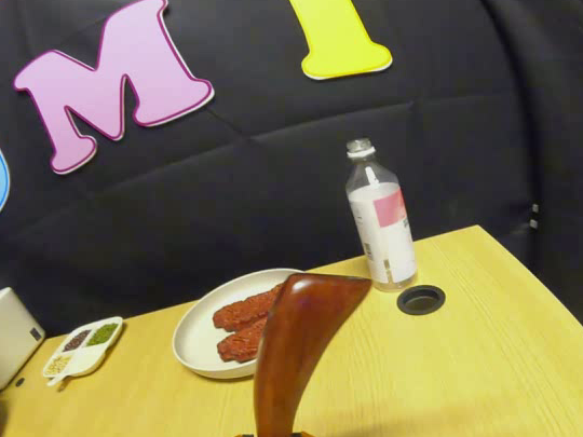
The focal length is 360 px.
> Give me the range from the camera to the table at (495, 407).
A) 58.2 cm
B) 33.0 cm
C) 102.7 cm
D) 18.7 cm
D) 18.7 cm
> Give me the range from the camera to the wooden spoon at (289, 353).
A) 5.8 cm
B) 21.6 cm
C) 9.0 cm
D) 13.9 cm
C) 9.0 cm
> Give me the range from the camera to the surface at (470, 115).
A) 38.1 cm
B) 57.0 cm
B) 57.0 cm
